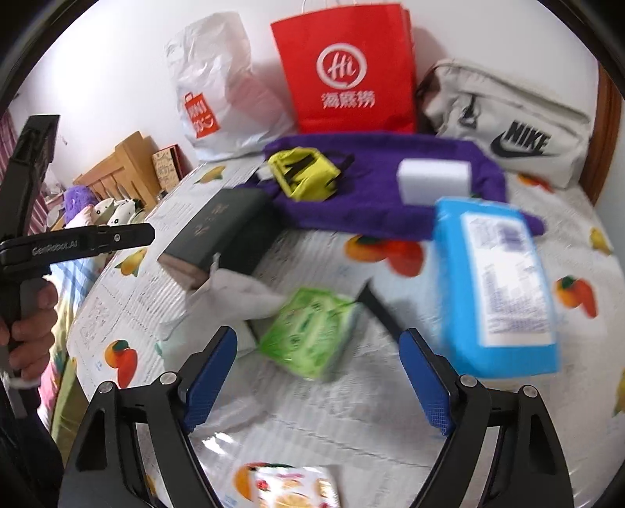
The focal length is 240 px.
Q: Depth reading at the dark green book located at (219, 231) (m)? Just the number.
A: 0.209
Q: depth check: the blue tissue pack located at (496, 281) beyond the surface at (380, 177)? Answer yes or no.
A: no
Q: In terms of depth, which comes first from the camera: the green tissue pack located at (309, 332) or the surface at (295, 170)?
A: green tissue pack located at (309, 332)
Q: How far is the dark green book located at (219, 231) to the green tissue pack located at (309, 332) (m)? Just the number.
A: 0.123
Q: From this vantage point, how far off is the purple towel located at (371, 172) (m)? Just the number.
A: 0.329
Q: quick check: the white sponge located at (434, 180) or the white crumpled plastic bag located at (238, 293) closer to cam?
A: white crumpled plastic bag
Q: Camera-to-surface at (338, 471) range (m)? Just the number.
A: 0.123
